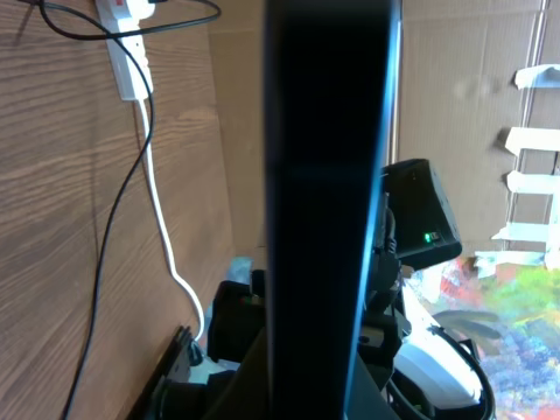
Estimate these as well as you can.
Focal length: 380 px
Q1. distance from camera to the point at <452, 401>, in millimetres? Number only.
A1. 402

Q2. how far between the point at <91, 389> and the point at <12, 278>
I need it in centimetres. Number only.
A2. 18.7

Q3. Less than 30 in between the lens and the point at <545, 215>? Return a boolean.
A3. false

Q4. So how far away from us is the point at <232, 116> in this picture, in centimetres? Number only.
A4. 95.8

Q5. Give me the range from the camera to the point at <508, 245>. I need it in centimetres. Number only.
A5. 99.8

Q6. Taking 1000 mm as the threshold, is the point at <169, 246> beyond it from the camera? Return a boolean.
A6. false

